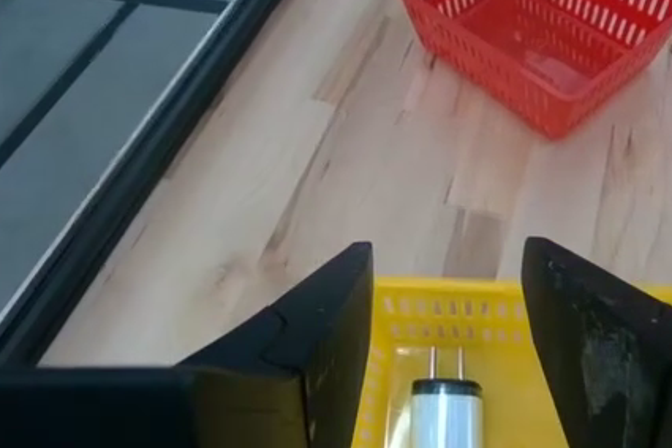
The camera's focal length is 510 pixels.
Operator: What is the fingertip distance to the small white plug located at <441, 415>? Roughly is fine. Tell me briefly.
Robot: Roughly 0.12 metres.
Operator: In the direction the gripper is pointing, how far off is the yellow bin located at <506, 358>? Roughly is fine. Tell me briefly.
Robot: Approximately 0.10 metres.
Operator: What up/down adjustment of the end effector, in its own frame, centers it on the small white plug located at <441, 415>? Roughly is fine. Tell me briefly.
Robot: Move the gripper 0.11 metres down.
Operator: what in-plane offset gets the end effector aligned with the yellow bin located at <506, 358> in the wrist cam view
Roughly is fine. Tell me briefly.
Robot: About 0.04 metres right and 0.11 metres down.
